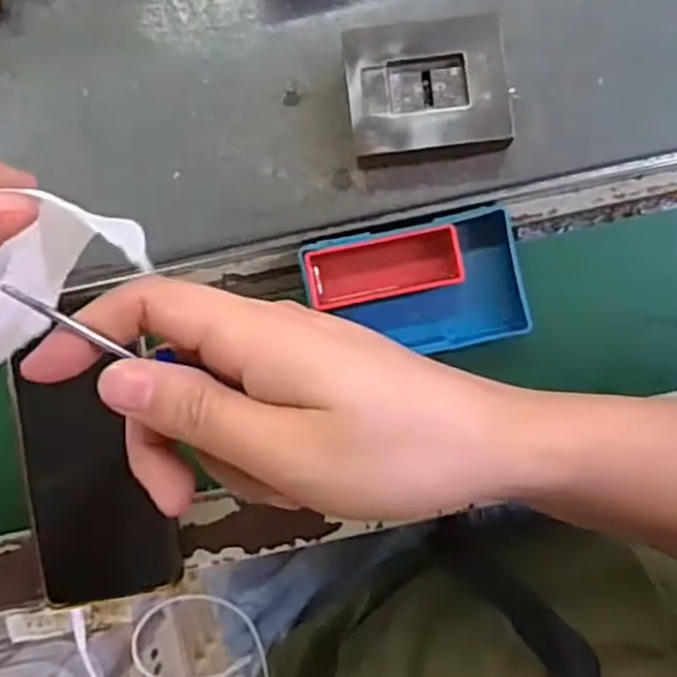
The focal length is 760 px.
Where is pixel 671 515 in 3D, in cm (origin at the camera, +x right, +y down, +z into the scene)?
(11.4, 6.0, 26.0)

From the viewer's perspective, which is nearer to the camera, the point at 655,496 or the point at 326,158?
the point at 655,496

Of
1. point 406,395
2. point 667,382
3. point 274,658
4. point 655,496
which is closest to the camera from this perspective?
point 406,395

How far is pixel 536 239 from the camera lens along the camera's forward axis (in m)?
0.439

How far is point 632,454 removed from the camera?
0.249 meters

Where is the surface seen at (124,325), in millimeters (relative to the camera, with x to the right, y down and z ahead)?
(-63, -4, 232)

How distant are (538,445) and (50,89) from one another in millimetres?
325

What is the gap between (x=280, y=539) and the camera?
0.437 m

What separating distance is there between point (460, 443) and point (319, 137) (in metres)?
0.225

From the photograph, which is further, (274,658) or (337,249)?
(274,658)

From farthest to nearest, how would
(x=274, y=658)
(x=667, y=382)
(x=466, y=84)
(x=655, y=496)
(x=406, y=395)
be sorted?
(x=274, y=658)
(x=667, y=382)
(x=466, y=84)
(x=655, y=496)
(x=406, y=395)

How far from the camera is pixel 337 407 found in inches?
8.42

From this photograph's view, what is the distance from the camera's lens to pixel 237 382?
0.226m

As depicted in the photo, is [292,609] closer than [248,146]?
No

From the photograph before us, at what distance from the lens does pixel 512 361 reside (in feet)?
1.477

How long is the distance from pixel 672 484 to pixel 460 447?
8.2 centimetres

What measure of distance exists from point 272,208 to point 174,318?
187 millimetres

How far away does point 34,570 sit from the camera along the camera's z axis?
441 mm

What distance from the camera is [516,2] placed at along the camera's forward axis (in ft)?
1.270

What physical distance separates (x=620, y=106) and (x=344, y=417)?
0.270 metres

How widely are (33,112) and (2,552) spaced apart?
0.243 metres

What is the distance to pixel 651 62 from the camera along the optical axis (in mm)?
385

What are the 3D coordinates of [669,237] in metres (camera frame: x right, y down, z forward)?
(0.189, -0.058, 0.419)
